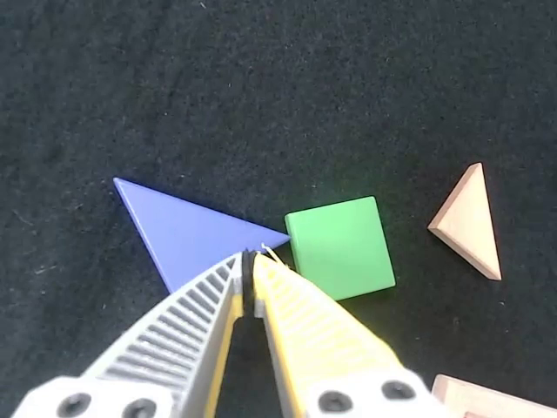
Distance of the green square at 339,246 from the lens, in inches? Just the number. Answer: 5.8
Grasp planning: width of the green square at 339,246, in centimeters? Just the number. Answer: 3.6
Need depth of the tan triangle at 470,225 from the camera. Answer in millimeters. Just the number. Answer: 159
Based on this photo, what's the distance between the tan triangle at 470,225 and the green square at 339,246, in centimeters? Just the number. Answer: 5.6
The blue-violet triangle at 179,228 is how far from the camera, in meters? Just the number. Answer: 0.140
